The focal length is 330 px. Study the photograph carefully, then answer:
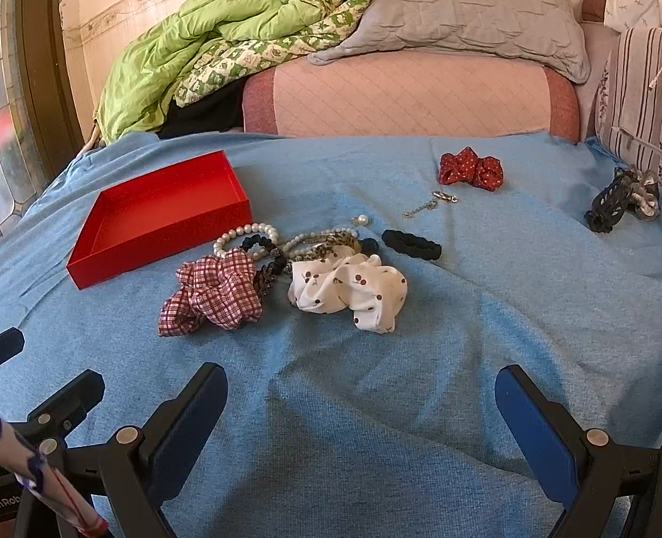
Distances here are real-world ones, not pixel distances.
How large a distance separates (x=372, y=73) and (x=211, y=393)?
2.290 feet

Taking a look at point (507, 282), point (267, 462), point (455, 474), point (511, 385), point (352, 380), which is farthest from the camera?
point (507, 282)

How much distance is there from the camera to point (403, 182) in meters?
0.42

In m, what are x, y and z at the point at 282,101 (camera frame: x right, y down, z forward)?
(-0.115, -0.374, 0.662)

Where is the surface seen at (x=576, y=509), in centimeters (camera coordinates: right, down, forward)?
(4.6, 4.8, 3.7)

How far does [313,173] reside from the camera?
479 mm

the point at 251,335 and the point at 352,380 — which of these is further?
the point at 251,335

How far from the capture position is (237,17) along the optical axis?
1.989ft

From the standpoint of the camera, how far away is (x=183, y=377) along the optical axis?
20.8 cm

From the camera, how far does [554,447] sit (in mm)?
59

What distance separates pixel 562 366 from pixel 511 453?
0.221 feet

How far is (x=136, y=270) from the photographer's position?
325mm

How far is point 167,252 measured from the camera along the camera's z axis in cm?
33.8

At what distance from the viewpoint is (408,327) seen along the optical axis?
8.99 inches

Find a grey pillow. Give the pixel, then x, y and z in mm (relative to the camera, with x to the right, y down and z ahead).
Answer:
[463,3], at (279, -601, 508)

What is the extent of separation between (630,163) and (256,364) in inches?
29.23

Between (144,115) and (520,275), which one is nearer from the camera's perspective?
(520,275)

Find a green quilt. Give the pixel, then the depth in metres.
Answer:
[197, 43], 0.665 metres

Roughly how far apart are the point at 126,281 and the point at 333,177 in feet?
1.01
